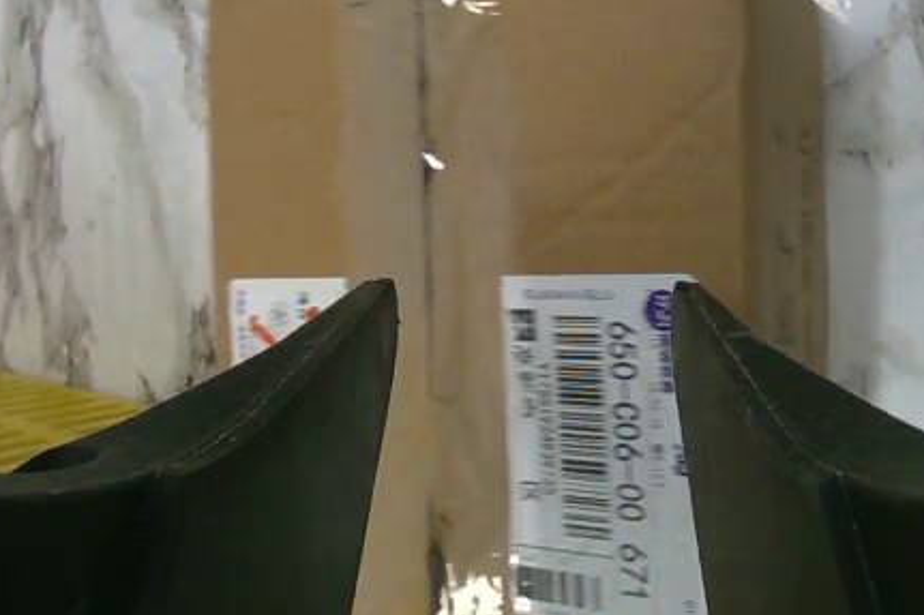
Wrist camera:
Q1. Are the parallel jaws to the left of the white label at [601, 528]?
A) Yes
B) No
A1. A

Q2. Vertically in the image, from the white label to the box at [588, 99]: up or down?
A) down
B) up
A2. B

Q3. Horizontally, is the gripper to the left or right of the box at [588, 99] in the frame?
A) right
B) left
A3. B

